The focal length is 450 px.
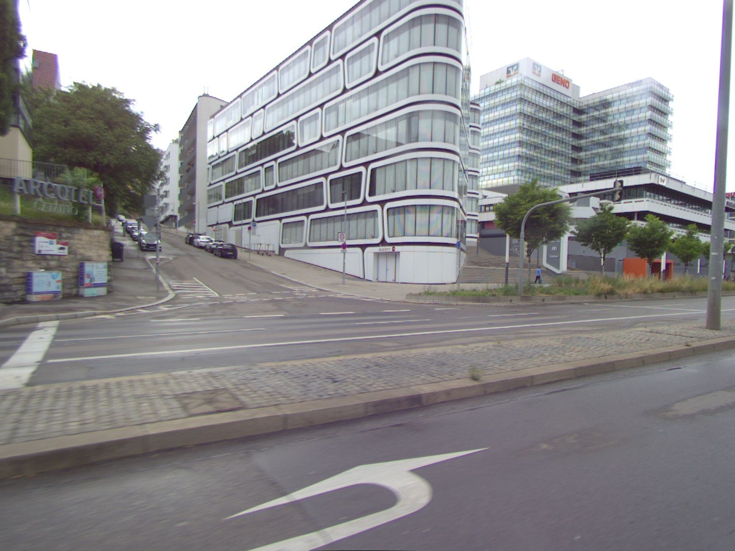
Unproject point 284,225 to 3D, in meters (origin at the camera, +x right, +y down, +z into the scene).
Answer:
(-9.78, -5.67, 52.90)

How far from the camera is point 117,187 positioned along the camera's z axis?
38507 mm

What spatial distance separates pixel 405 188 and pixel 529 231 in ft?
38.6

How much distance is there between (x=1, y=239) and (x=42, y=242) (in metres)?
1.44

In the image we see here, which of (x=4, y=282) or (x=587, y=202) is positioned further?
(x=587, y=202)

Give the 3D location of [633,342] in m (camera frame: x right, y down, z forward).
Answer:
(5.02, 1.22, 8.54)

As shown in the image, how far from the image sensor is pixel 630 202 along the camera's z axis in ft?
257

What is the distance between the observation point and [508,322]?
13669mm

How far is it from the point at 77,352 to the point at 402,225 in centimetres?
2980

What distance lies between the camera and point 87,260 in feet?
61.7

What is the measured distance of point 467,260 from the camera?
4528 centimetres

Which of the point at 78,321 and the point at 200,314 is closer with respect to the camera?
the point at 78,321

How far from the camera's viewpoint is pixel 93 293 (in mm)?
18129

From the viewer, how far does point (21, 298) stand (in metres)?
15.9

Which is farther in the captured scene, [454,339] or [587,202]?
[587,202]

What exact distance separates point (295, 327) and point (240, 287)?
42.9 ft

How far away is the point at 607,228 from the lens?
1269 inches

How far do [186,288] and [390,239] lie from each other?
18.4 m

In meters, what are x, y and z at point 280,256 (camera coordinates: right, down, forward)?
(-9.18, -1.87, 47.57)

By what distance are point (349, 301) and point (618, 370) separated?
1408 cm

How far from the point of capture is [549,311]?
58.2 ft

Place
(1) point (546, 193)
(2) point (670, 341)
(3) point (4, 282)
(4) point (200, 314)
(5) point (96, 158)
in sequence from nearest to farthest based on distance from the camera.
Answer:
(2) point (670, 341)
(4) point (200, 314)
(3) point (4, 282)
(1) point (546, 193)
(5) point (96, 158)

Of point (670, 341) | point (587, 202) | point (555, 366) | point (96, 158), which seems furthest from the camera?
point (587, 202)
